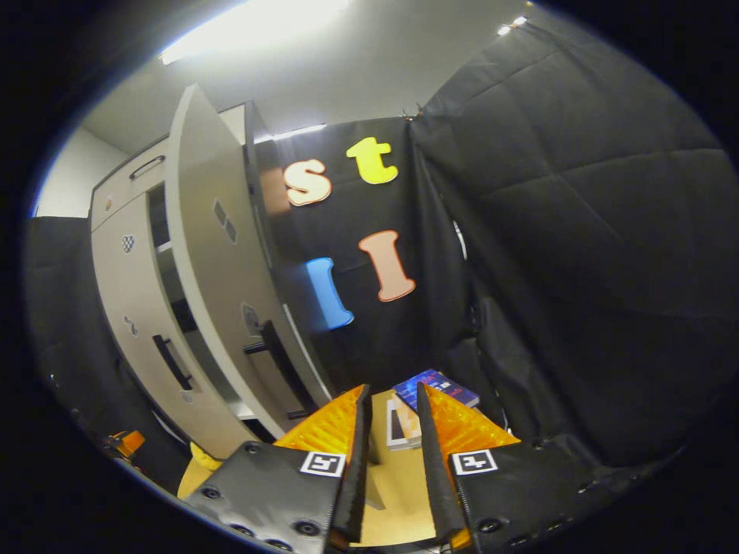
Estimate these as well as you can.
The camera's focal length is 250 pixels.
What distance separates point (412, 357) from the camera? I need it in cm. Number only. 108
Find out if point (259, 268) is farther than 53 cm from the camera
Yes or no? No.
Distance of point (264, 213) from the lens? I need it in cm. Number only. 38
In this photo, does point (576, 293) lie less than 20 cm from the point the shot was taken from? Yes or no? No.
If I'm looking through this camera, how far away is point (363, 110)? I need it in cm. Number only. 101
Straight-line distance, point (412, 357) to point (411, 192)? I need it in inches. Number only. 34
